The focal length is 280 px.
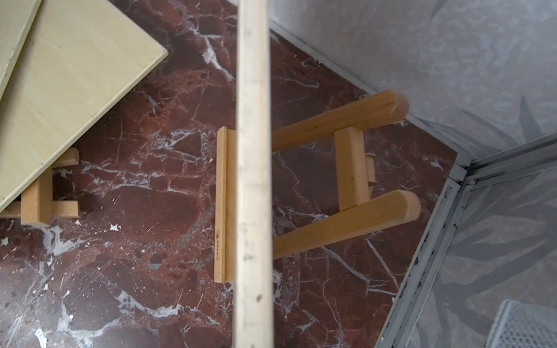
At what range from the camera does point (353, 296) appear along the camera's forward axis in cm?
41.4

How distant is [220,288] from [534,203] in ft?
1.504

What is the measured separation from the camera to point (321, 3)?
45.7 centimetres

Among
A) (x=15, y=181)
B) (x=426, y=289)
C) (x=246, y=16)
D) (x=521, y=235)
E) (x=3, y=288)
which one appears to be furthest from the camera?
(x=426, y=289)

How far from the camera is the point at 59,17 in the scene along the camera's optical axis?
0.376 metres

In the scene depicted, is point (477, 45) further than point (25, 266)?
Yes

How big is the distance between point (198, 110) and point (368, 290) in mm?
368

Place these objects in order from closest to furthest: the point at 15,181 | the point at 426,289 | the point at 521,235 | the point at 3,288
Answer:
the point at 15,181
the point at 3,288
the point at 521,235
the point at 426,289

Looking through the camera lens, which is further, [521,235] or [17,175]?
[521,235]

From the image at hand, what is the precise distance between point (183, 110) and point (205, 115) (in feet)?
0.115

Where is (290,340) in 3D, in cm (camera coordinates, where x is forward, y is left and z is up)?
(38.0, -1.6, -22.1)

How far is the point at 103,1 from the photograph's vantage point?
39.0 cm

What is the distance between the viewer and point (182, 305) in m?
0.361

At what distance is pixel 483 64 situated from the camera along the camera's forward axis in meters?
0.413

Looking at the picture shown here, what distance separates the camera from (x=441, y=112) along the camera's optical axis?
0.502 m

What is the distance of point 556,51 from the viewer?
36.3 cm

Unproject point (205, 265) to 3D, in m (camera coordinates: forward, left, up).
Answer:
(0.381, 0.107, -0.124)

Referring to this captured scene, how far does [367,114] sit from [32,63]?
0.425 meters

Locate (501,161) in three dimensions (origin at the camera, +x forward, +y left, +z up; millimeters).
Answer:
(491, -357, 15)

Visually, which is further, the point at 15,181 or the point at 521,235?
the point at 521,235

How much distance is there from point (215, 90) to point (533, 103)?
445 mm

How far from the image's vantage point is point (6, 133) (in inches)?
12.29

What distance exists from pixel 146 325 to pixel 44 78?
33.4 centimetres
